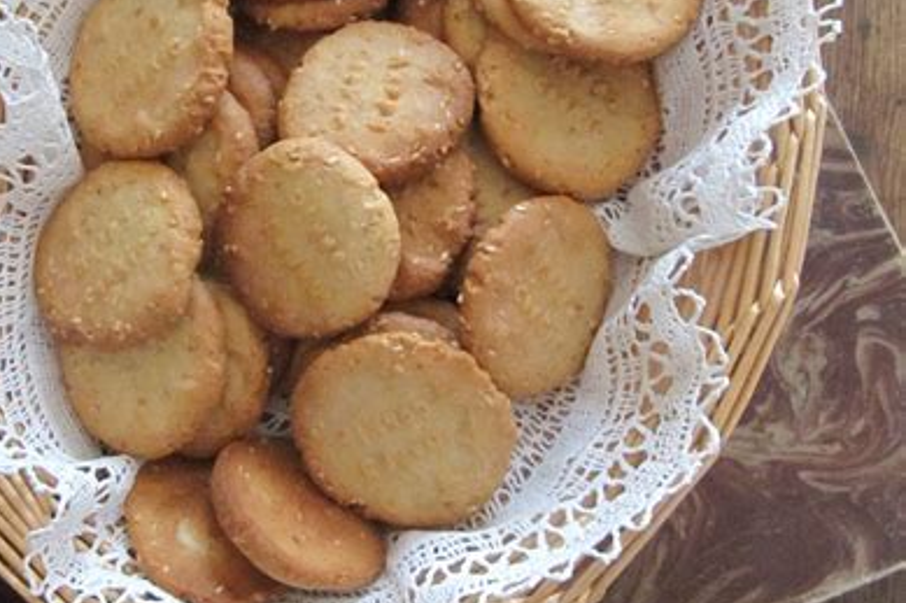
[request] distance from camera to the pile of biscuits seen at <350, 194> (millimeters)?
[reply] 605 mm
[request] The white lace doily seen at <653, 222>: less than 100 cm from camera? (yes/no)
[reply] yes
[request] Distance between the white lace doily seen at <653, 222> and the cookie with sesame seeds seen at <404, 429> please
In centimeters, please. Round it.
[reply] 9 cm
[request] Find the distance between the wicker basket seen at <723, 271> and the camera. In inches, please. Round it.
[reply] 24 in
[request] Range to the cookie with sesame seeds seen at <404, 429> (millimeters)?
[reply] 604 mm
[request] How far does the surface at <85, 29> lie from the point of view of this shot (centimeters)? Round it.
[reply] 64 cm
